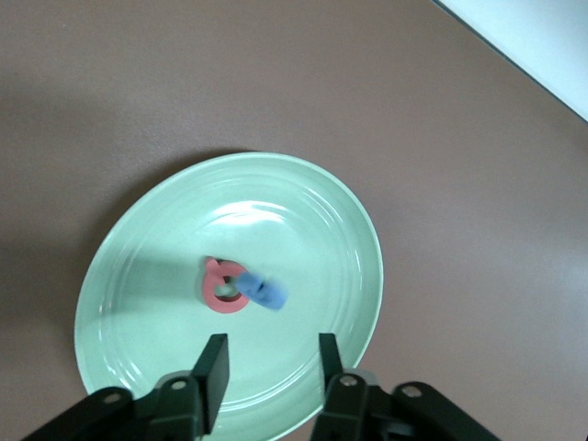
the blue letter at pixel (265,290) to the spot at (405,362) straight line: 17.3 cm
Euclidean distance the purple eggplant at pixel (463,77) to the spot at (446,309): not in frame
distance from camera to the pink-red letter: 22.5 cm
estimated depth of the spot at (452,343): 35.5 cm
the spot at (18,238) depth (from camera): 17.6 cm
